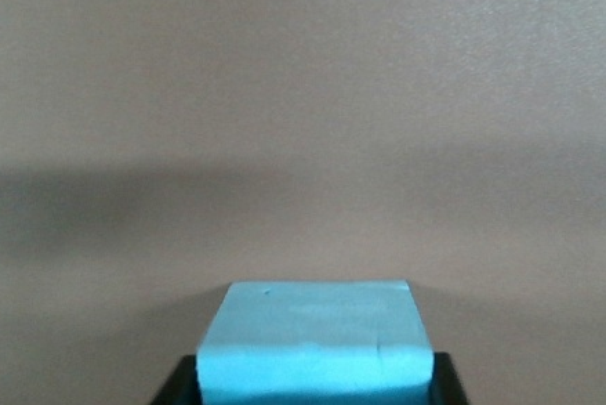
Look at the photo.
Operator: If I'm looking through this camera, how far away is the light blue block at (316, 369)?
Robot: 5.3in
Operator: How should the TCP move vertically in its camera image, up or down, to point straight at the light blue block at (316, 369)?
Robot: Up
